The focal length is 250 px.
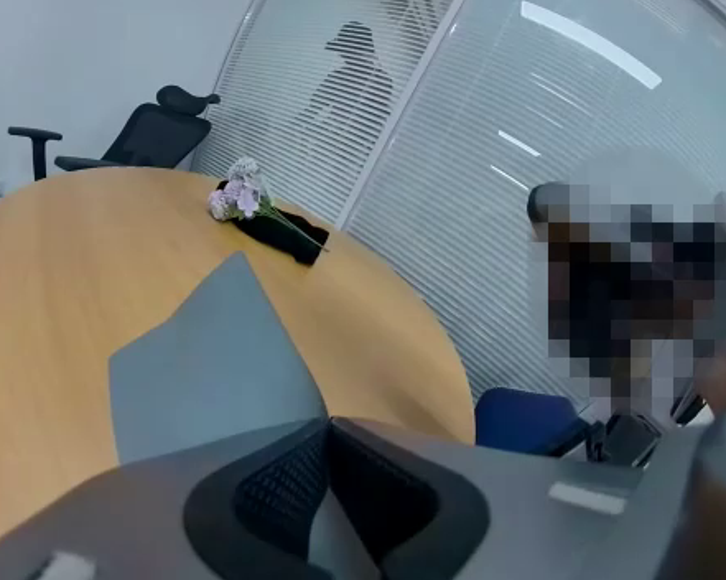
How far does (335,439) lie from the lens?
9.6 centimetres

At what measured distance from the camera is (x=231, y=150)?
1.074 metres

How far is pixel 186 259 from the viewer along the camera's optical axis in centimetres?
32.3

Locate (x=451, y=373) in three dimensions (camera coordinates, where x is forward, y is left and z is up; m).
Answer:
(0.480, -0.182, -0.166)

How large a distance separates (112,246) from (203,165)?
4.172 feet

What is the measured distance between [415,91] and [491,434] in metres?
1.044

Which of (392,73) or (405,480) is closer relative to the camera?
(405,480)

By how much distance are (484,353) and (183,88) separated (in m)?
1.930

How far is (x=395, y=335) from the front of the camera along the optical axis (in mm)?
480

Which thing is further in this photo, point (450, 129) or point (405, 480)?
point (450, 129)

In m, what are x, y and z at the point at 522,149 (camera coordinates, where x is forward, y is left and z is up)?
(0.643, -0.492, 0.421)

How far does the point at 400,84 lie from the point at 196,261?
2.838 feet

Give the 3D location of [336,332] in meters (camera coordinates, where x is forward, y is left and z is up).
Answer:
(0.387, 0.041, -0.067)

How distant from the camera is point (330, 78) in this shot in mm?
812

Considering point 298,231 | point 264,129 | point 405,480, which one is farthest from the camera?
point 264,129

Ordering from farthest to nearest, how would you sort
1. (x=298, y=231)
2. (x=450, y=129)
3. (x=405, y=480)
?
1. (x=450, y=129)
2. (x=298, y=231)
3. (x=405, y=480)

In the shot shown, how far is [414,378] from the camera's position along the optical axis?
39.8 cm

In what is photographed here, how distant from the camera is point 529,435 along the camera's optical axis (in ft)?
1.653

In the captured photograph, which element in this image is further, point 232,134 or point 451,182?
point 232,134

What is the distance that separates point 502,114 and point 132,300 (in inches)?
38.96

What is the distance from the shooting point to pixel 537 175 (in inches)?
25.38

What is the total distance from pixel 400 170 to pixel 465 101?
31.2 cm

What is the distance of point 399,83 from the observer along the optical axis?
0.722 metres
